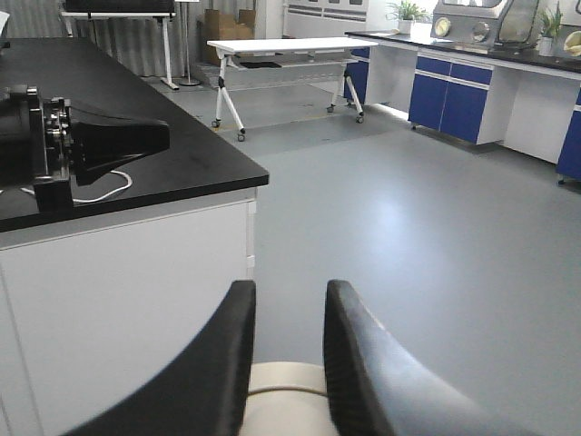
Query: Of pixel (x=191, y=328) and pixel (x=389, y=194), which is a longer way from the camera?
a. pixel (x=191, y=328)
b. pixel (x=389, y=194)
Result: b
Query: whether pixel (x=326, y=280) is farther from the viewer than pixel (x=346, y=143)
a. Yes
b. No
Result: b
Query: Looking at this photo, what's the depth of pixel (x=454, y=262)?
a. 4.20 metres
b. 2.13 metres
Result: b
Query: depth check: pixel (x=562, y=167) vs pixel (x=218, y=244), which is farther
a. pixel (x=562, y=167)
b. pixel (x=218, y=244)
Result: a
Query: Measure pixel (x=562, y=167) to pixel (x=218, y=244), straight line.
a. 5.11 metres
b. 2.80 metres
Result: b
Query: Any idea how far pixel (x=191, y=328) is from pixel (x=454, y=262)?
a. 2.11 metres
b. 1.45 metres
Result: b
